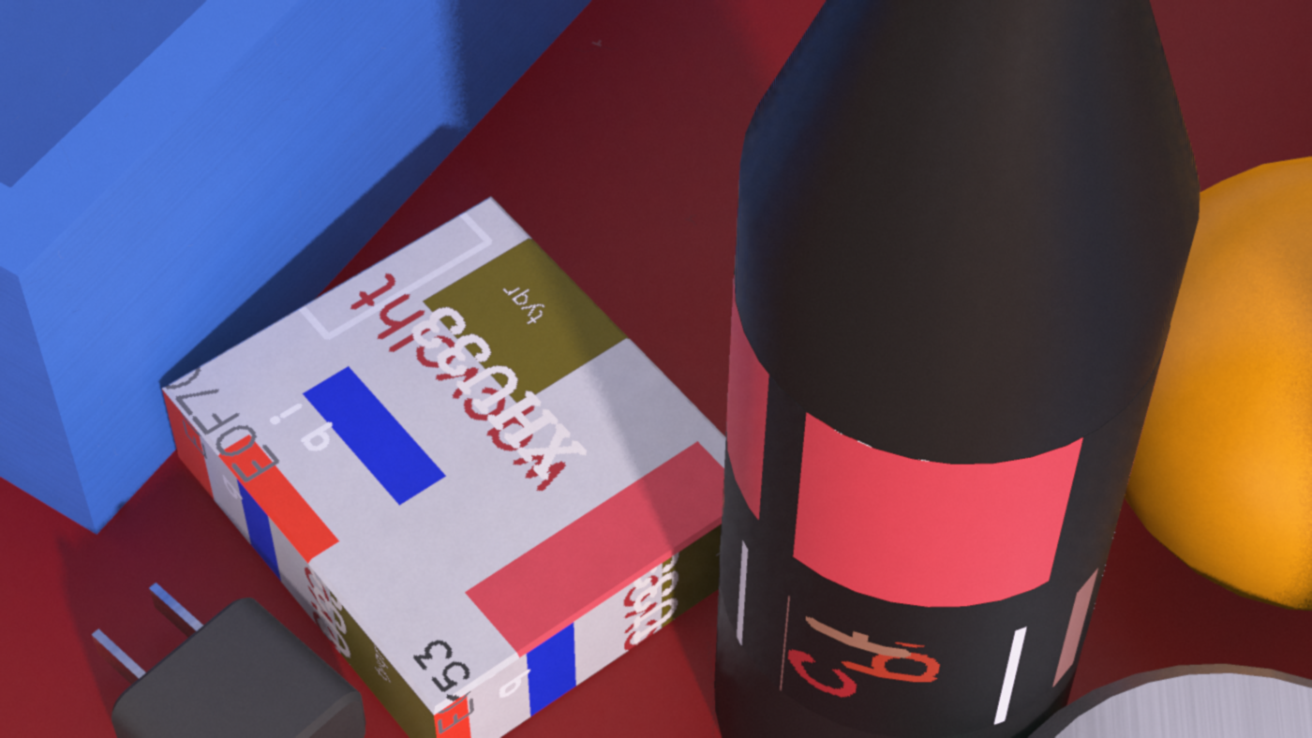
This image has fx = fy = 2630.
What's the length of the vector from the point at (927,333) to the box at (462,476)?
(A) 0.147 m (B) 0.086 m (C) 0.029 m (D) 0.050 m
A
Distance of the point at (842,317) from the lens?
(A) 0.329 m (B) 0.106 m (C) 0.060 m (D) 0.187 m
A
Depth reading at the box at (462,476)?
(A) 0.454 m (B) 0.673 m
A
Which is closest to the camera between the point at (320,405) and the point at (927,333)?
(A) the point at (320,405) (B) the point at (927,333)
B
What distance is the point at (350,489) from the camera at?
(A) 1.396 m (B) 0.452 m (C) 0.959 m (D) 0.658 m
B
